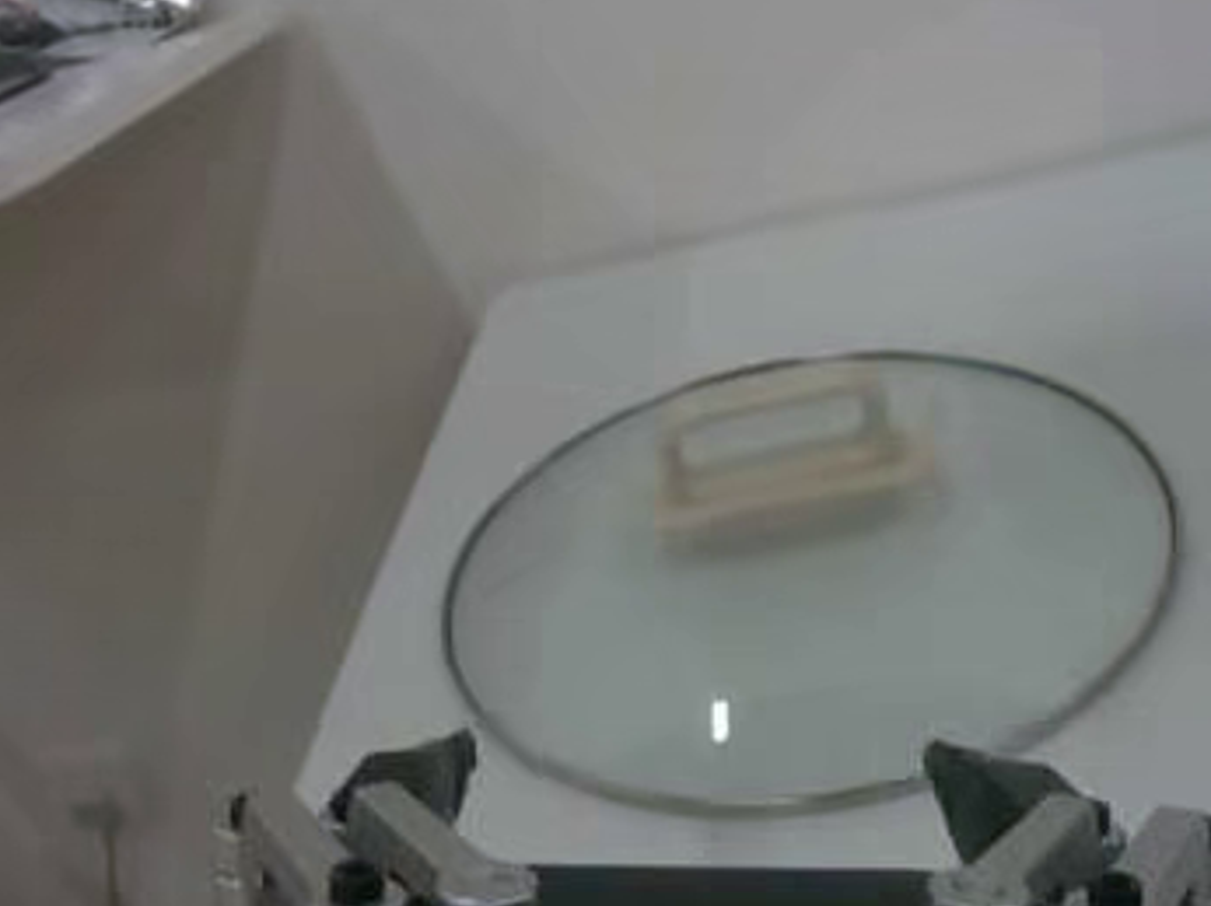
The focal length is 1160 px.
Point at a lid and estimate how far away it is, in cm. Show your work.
Location: (831, 568)
Opposite edges: (448, 661), (1169, 500)
Size in pixels = sqrt((1169 - 448)**2 + (661 - 500)**2) = 739 px
Actual size ~ 27.5 cm
Distance = focal length * actual size / size in pixels = 1160 * 27.5 / 739 = 43.2 cm
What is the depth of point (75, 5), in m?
0.623
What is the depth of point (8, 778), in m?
1.067
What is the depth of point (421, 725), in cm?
41.2
